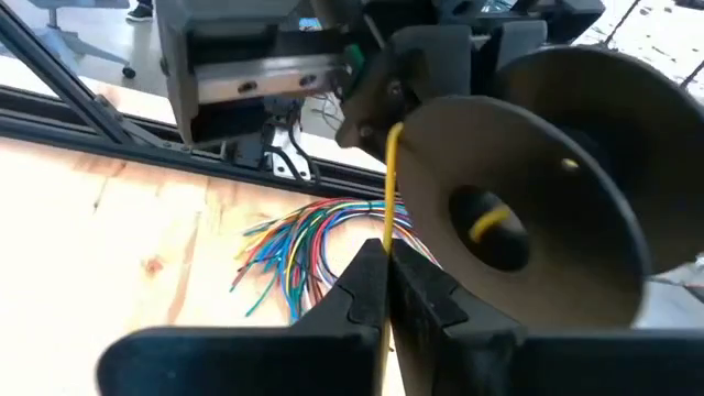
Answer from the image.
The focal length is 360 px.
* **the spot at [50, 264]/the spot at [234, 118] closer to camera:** the spot at [234, 118]
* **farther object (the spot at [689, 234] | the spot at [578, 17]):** the spot at [578, 17]
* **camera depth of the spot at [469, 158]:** 9.3 cm
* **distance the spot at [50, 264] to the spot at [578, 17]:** 37.8 cm
